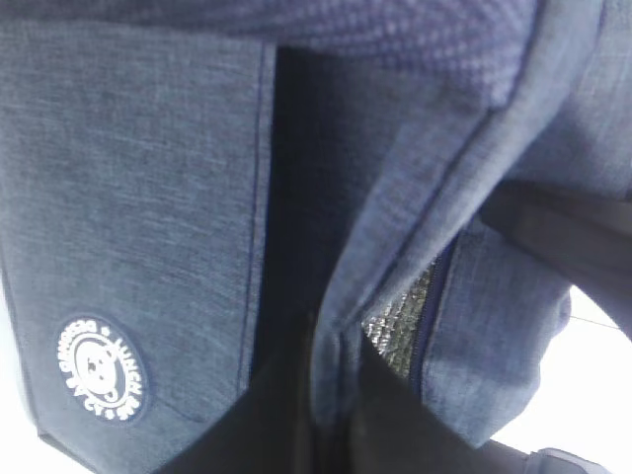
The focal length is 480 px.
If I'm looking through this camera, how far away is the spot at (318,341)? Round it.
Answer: roughly 0.10 meters
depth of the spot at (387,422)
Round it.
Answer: roughly 0.07 meters
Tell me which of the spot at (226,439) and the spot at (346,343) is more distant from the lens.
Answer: the spot at (346,343)
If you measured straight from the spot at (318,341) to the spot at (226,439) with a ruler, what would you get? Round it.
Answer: roughly 0.03 meters
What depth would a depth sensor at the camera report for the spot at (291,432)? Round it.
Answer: roughly 0.07 meters
